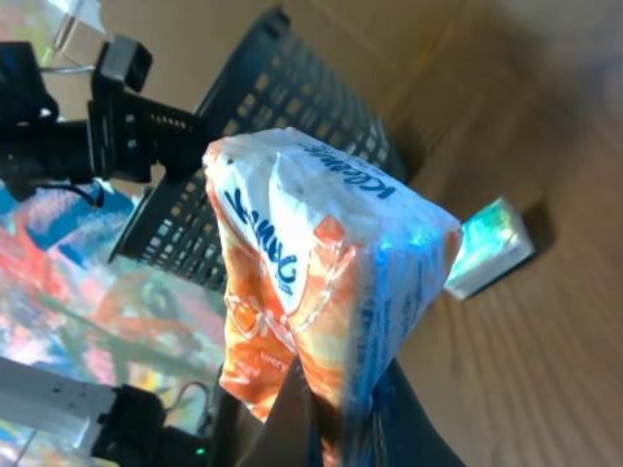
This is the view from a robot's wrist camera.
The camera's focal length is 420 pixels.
The camera is separated from pixel (539, 318) by 28.5 centimeters.
Relative to the camera, pixel (94, 188) sits at a depth of 43.0 centimeters.
The scene depth at pixel (444, 388) is 32.4 centimeters.
The actual distance between pixel (483, 64) and pixel (539, 318) is close to 44.0 centimeters.
In camera coordinates, pixel (480, 223) has a depth of 34.1 centimeters.
